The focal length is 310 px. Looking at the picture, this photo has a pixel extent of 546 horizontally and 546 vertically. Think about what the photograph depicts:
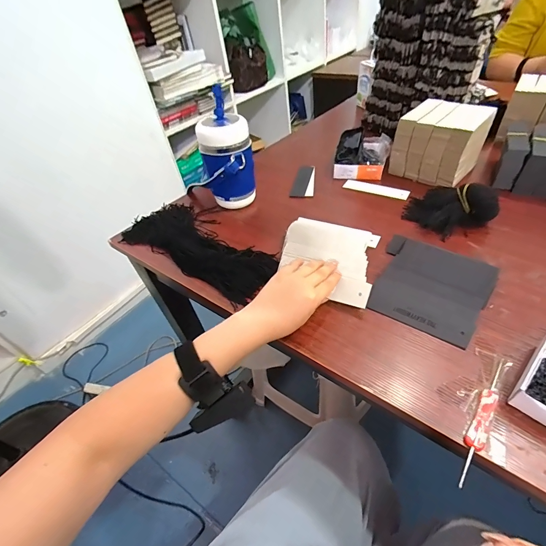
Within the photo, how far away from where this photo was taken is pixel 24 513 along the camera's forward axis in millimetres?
211

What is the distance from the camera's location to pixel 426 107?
0.628m

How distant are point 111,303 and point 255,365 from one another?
0.954 m

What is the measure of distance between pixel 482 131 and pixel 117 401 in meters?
0.710

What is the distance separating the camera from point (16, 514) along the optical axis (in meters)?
0.207

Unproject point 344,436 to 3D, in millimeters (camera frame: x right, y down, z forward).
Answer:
(115, 264, 468)

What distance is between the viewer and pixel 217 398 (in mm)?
327

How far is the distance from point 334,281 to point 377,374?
121 mm

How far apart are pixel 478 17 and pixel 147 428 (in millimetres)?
879

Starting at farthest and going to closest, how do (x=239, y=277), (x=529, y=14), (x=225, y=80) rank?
(x=225, y=80) > (x=529, y=14) > (x=239, y=277)

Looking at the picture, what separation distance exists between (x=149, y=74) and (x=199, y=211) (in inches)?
39.37

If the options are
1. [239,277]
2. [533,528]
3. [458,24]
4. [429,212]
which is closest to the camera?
[239,277]

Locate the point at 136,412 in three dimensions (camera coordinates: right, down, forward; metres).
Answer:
(-0.124, 0.129, 0.282)

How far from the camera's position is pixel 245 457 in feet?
3.058

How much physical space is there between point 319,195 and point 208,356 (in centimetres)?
42.4

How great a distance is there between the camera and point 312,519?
15.15 inches

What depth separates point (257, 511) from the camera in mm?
407

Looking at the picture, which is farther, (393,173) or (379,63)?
(379,63)

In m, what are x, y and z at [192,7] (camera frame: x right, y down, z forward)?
(-0.358, -1.200, 1.574)

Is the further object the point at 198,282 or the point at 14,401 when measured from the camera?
the point at 14,401

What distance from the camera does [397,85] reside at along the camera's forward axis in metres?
0.746

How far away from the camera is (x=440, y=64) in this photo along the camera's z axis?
66.1cm

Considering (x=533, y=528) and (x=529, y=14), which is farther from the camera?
(x=529, y=14)
